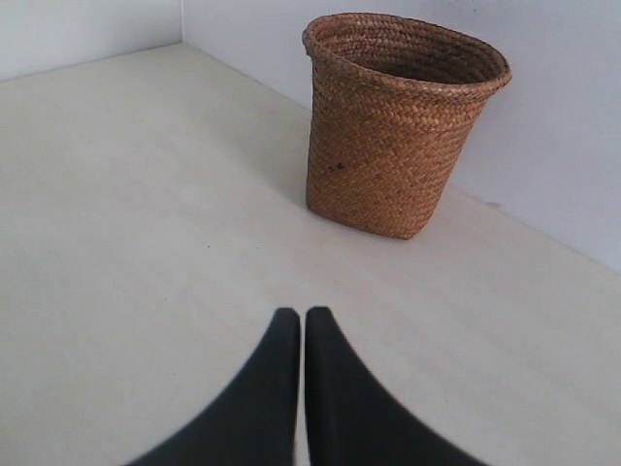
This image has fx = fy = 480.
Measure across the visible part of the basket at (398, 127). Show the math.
Actual size ≈ 30.8 cm
Edges: (350, 227), (418, 20)
Size in the image = sqrt((418 - 350)^2 + (227 - 20)^2) = 218 px
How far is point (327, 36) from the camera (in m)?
0.646
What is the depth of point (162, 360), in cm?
48.5
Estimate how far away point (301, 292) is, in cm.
57.1
